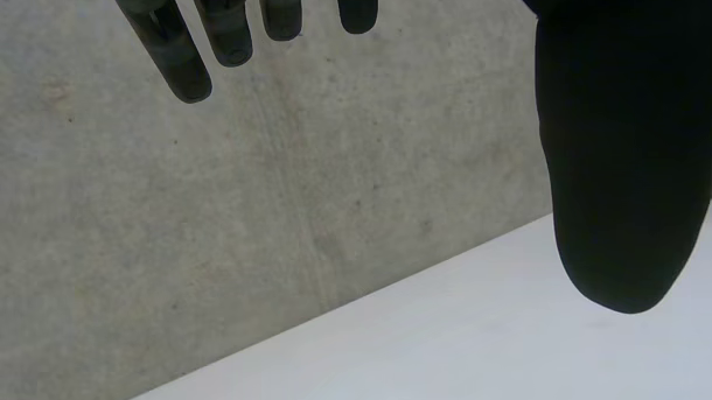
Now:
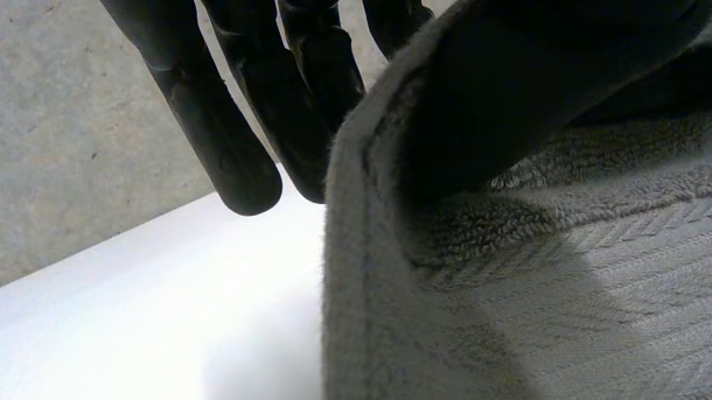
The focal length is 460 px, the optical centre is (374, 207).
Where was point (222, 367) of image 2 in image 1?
out of view
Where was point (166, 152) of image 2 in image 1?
[233, 303]
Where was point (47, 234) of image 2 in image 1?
[124, 375]
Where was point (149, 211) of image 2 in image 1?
[212, 355]
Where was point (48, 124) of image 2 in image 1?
[143, 280]
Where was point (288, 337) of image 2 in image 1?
out of view
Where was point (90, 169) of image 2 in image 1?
[169, 318]
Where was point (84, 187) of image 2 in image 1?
[162, 333]
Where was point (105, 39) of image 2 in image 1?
[199, 211]
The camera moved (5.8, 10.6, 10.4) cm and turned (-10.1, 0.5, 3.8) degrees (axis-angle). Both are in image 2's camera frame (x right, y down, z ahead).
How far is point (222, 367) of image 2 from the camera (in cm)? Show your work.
Match in image 1: out of view, so can't triangulate
Depth by eye ~ 35.0 cm
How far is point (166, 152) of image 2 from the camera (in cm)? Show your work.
Match in image 1: (233, 303)
Lens distortion: small
Without the rotation = (233, 303) rotated by (10.1, -0.5, -3.8) degrees = (236, 230)
Disparity in y = 230 - 152 = 78 px
Pixels from centre = 230 - 207 = 23 px
Depth = (focal length * move down - pixels from centre * move ahead) / disparity = (460 * 10.6 - 23 * 10.4) / 78 = (4876 - 239.2) / 78 = 4636.8 / 78 = 59.4 cm
